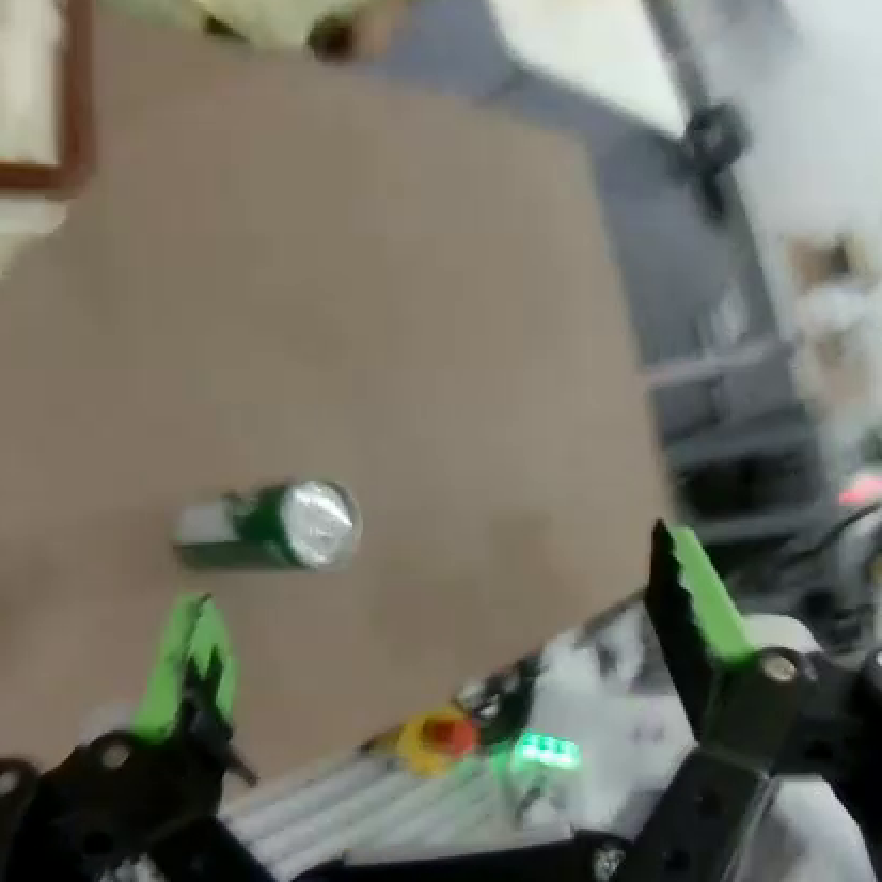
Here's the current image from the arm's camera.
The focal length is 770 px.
I'm wondering whether the can is less wide than 100 millimetres. Answer yes or no.
Answer: Yes
What's the distance to the can from the camera position? Reply in plain English.
Answer: The can lies at roughly 408 millimetres from the camera.
